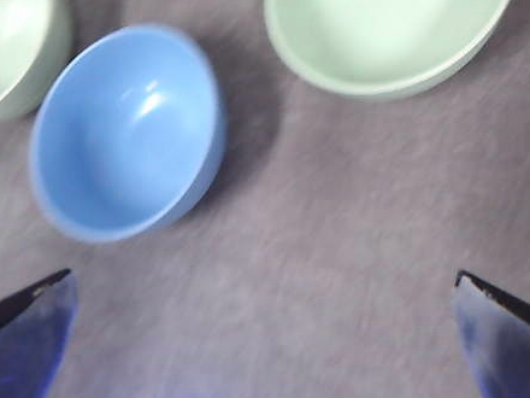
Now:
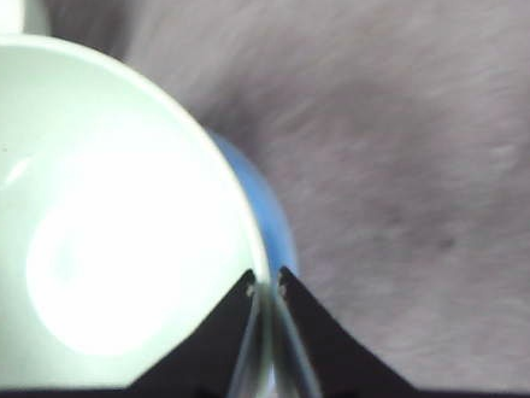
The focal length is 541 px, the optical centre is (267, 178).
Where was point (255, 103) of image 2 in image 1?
[206, 28]
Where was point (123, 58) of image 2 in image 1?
[120, 24]
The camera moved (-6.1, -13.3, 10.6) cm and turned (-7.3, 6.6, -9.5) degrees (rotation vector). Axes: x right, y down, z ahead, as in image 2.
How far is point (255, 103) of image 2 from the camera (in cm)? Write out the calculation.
Same point in image 1: (206, 28)
Lens distortion: small
Without the rotation = (206, 28) rotated by (7.3, -6.6, 9.5) degrees = (171, -67)
Parallax in y = -67 - 103 = -170 px
Pixels from centre = -67 - 178 = -245 px
Depth = (focal length * move down - pixels from centre * move ahead) / parallax = (541 * (-13.3) - (-245) * 10.6) / (-170) = (-7195.3 - (-2597)) / (-170) = -4598.3 / (-170) = 27.0 cm
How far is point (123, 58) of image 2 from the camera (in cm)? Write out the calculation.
Same point in image 1: (120, 24)
Lens distortion: small
Without the rotation = (120, 24) rotated by (7.3, -6.6, 9.5) degrees = (78, -91)
Parallax in y = -91 - 58 = -149 px
Pixels from centre = -91 - 178 = -269 px
Depth = (focal length * move down - pixels from centre * move ahead) / parallax = (541 * (-13.3) - (-269) * 10.6) / (-149) = (-7195.3 - (-2851.4)) / (-149) = -4343.9 / (-149) = 29.2 cm
